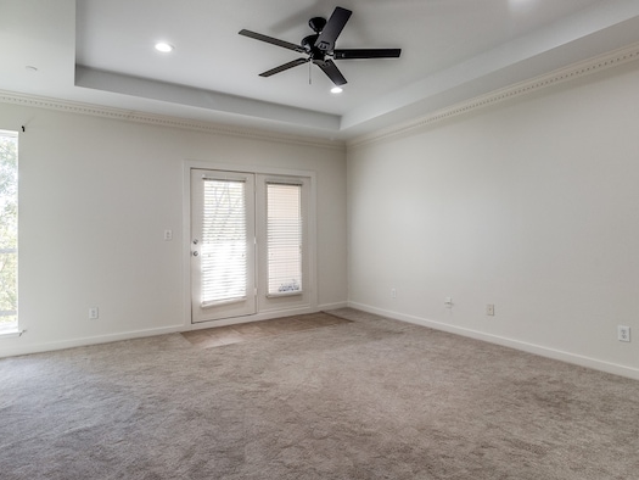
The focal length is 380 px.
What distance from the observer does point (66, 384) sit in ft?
10.2

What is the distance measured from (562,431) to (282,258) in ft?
13.1

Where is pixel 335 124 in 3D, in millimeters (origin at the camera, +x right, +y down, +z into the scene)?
(225, -1650, 5434)

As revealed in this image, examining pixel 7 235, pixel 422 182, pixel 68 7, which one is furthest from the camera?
pixel 422 182

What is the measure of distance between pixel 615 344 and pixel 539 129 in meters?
2.06

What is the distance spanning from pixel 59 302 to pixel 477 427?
4230 mm

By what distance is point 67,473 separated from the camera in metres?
1.96

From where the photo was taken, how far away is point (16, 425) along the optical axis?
2.45m

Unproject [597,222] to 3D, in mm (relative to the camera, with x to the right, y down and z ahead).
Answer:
(2422, -154, 3317)

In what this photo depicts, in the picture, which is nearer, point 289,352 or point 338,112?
point 289,352

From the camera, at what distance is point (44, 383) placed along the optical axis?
3.15m

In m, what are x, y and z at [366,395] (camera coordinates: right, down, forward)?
(0.36, 1.18, 2.87)

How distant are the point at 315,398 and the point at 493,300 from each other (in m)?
2.41

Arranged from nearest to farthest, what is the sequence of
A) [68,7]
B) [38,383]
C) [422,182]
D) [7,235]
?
1. [68,7]
2. [38,383]
3. [7,235]
4. [422,182]

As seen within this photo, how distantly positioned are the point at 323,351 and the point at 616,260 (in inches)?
109

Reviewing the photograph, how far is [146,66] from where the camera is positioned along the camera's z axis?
3.74 m

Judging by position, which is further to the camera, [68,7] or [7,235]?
[7,235]

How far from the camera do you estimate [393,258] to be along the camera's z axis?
539 cm

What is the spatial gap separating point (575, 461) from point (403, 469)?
3.06 feet

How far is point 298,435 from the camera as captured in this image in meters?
2.30

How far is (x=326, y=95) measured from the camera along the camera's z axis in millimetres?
4593

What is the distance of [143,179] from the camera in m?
4.58

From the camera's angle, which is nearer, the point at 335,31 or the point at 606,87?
the point at 335,31
